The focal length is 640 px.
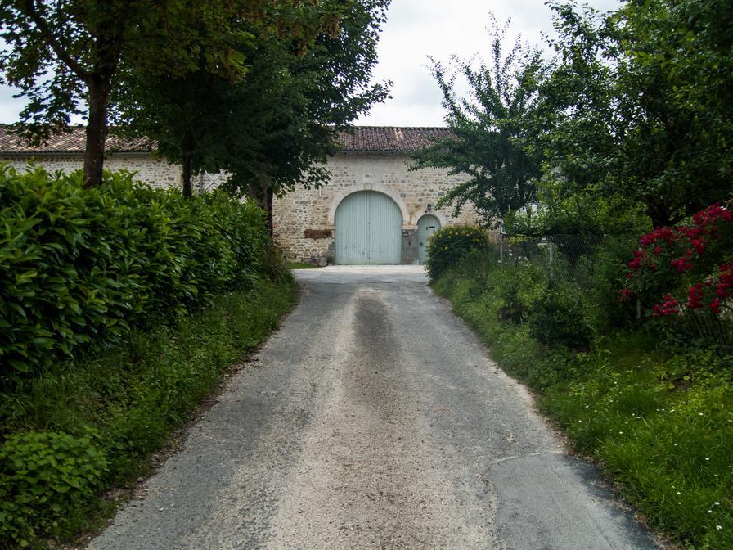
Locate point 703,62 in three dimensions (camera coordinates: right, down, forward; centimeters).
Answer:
(312, -197, 588)

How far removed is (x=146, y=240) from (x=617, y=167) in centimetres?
603

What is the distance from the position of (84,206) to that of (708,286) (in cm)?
582

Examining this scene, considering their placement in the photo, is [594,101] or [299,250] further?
[299,250]

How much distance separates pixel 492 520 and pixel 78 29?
832 centimetres

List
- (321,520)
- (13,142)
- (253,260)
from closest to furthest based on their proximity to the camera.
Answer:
(321,520) < (253,260) < (13,142)

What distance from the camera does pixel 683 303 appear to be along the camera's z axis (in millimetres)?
6545

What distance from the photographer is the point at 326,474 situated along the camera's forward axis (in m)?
4.89

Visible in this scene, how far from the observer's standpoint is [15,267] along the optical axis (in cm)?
453

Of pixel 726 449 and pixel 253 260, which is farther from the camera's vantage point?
pixel 253 260

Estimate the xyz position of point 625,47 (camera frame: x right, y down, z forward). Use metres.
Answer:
(3.60, -3.17, 8.82)

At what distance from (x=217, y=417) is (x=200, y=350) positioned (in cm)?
159

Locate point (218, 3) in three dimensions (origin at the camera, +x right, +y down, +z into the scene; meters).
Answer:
(-1.82, -3.32, 7.80)

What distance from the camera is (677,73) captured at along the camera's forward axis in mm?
6450

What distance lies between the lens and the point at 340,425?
6004 mm

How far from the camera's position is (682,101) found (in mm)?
7591

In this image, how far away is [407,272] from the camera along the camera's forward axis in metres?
20.8

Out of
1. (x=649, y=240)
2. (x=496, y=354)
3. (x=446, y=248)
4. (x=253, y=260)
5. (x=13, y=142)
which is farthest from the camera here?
(x=13, y=142)

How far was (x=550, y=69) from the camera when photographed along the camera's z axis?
9.84 m

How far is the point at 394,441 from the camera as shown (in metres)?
5.60

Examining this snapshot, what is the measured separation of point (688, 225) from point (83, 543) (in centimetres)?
702

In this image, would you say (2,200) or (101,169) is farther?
(101,169)

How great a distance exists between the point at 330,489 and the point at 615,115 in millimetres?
6693
